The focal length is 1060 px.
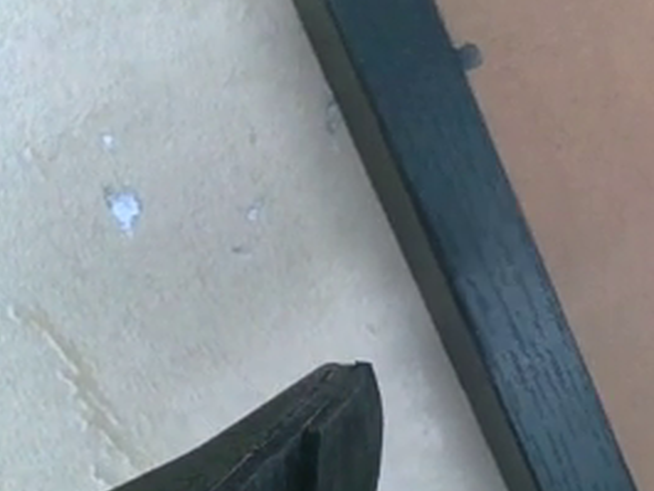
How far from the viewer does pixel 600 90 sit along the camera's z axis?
7.98 inches

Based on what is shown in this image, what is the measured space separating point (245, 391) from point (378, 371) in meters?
0.026

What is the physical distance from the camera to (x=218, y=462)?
4.27 inches

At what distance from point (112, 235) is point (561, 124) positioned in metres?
0.085

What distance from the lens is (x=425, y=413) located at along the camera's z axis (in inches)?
8.74

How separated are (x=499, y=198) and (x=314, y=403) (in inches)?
3.22

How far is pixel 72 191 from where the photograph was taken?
0.671ft

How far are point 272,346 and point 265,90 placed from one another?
49mm

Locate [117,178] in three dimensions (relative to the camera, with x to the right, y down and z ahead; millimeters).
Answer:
(-36, -12, 206)

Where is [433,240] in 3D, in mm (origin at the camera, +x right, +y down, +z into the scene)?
(20, -1, 195)

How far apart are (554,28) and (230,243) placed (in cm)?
7.3

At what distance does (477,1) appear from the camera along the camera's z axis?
0.642 ft

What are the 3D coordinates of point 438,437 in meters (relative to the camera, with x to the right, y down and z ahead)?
(0.023, 0.040, 0.223)

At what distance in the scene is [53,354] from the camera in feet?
0.678

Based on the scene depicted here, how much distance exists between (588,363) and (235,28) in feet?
0.306

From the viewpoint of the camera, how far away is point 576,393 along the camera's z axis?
0.204 meters

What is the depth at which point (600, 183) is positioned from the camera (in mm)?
204

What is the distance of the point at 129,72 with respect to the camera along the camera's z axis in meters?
0.204
